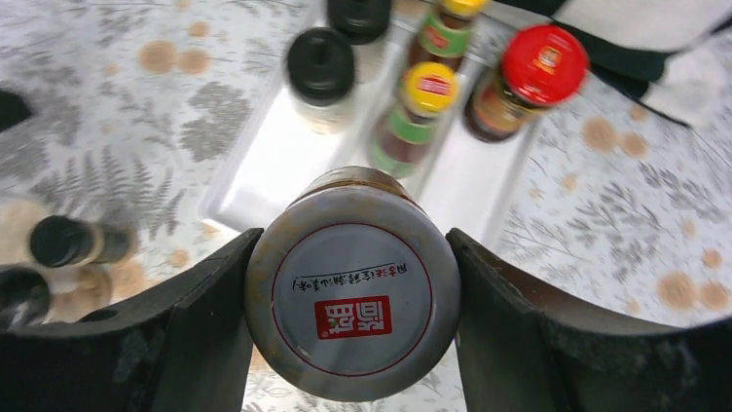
- nearest pick (the white tray, the black-capped spice jar seen at <319, 54>): the black-capped spice jar
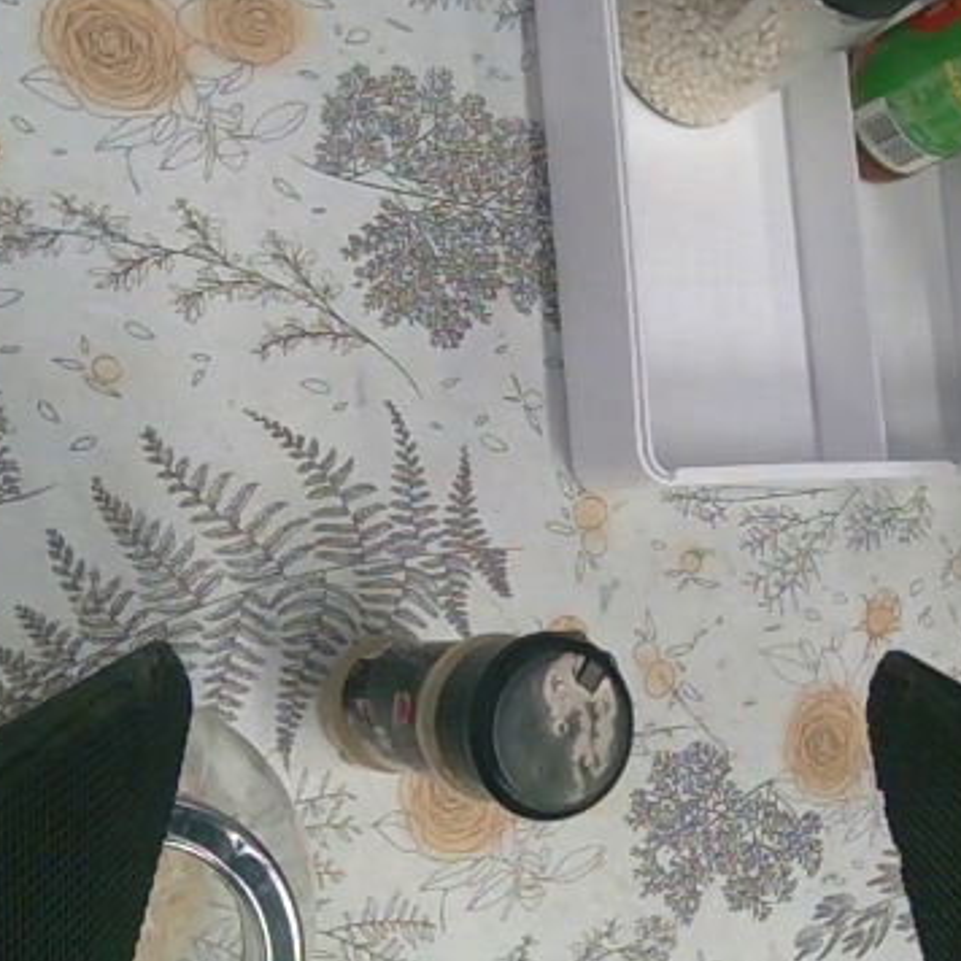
- nearest pick (the black-capped spice jar seen at <489, 711>, the white tray): the black-capped spice jar
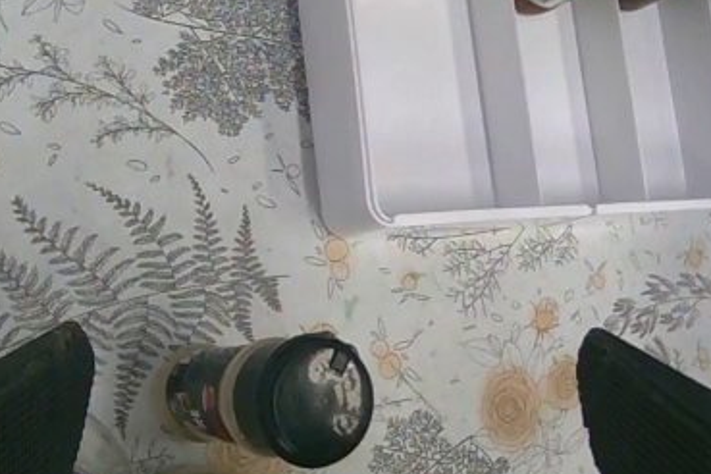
- nearest pick (the white tray, the black-capped spice jar seen at <274, 397>): the black-capped spice jar
